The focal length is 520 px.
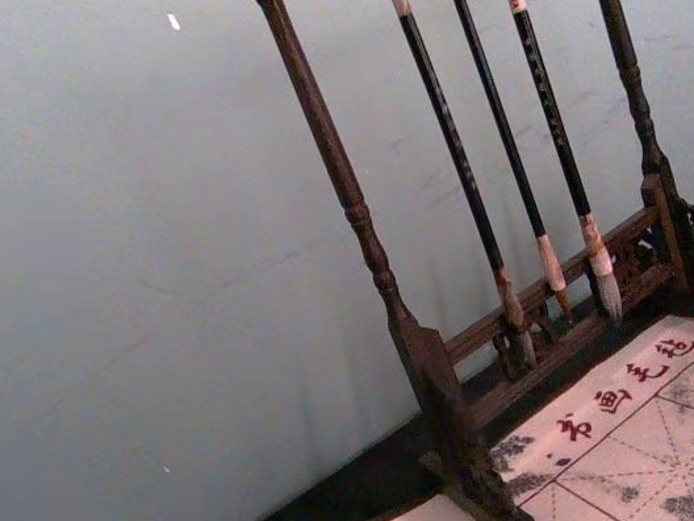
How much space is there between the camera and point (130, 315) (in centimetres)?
36.3

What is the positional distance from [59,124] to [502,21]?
343mm

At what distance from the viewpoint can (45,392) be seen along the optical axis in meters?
0.353

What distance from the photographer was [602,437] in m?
0.278

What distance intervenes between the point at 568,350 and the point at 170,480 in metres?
0.302

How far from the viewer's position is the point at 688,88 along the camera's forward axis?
0.504 meters

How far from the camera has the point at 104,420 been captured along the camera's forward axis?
37.1 centimetres

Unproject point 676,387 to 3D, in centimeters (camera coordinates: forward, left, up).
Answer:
(29.1, -18.3, -7.0)

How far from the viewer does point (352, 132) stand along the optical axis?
15.45 inches

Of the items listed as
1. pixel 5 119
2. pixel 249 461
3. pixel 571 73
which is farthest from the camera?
pixel 571 73

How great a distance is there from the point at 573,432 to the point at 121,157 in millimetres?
323

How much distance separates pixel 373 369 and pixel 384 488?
5.30 inches

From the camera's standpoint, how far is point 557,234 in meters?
0.482

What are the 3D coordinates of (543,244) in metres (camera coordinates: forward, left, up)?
(0.312, -0.118, 0.010)

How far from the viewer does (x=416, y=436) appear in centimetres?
33.5

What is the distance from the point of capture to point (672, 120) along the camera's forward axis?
1.655 ft

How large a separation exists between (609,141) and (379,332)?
0.281 metres

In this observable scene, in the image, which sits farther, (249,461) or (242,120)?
(249,461)

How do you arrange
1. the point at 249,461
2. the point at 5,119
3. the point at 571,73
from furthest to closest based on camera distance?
1. the point at 571,73
2. the point at 249,461
3. the point at 5,119

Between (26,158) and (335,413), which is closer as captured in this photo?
(26,158)

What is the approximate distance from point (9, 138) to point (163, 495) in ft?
0.911

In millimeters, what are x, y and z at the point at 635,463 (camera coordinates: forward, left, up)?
(261, -144, -101)

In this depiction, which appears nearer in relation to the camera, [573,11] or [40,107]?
[40,107]
